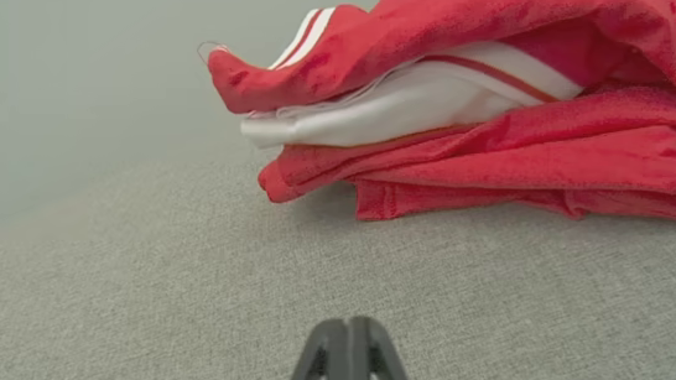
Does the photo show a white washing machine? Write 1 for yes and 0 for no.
0
